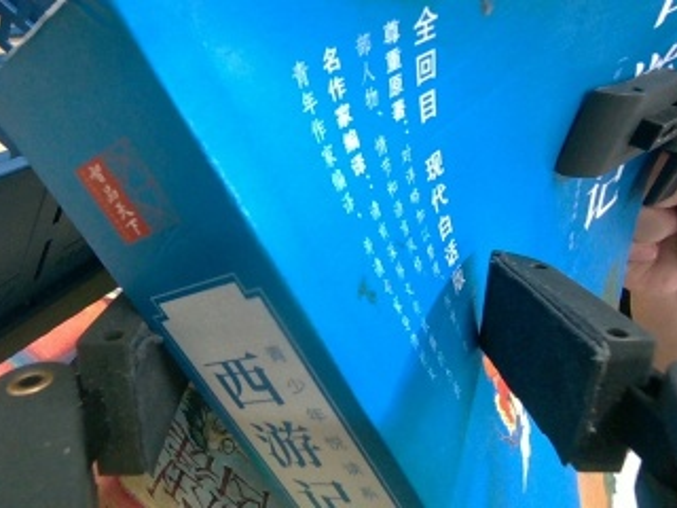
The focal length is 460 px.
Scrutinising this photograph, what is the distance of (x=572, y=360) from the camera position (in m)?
0.073

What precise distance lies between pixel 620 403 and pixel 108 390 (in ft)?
0.247

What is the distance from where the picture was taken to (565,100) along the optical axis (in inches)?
5.58

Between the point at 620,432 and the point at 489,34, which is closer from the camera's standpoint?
the point at 620,432

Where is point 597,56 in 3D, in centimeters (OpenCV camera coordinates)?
(7.9, -6.1, 14.8)

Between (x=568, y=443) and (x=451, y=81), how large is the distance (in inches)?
2.79

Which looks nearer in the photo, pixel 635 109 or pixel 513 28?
pixel 513 28

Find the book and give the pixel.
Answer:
(305, 191)

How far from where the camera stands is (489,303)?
0.314 feet

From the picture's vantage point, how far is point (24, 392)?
5.9 cm

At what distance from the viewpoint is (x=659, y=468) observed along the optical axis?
0.064 m

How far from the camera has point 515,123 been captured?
12.3 cm

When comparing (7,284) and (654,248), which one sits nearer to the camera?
(7,284)

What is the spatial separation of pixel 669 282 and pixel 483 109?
21.0cm

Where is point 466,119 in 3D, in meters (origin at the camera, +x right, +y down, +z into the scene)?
(0.028, -0.030, 0.105)

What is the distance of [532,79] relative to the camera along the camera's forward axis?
0.406ft

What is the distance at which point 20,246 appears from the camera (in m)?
0.142
